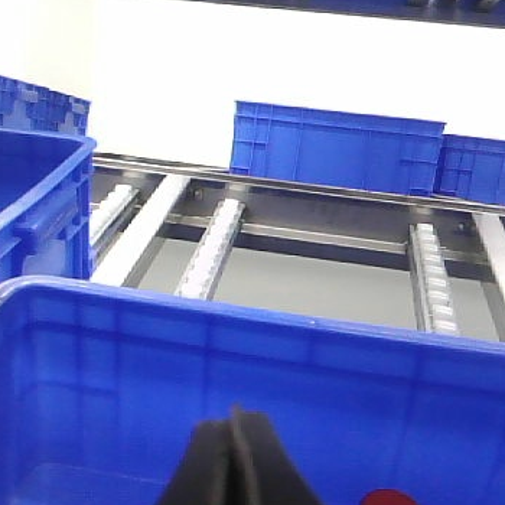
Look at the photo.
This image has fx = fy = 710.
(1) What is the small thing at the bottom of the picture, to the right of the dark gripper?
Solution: It is a red, rounded object, only partly in view.
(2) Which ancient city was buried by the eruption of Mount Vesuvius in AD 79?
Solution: The Roman city of Pompeii was buried by that eruption.
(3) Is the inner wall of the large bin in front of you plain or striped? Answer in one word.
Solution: Plain
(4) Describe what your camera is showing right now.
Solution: I see the inside of a blue plastic bin with a dark gripper and a red object at the bottom, and behind it a metal rack with white roller tracks and more blue bins.
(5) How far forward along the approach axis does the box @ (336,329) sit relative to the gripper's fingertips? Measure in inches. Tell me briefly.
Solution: 12.7 inches forward.
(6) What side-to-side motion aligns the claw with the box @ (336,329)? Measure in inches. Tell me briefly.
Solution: 2.8 inches right to line up with the box @ (336,329).
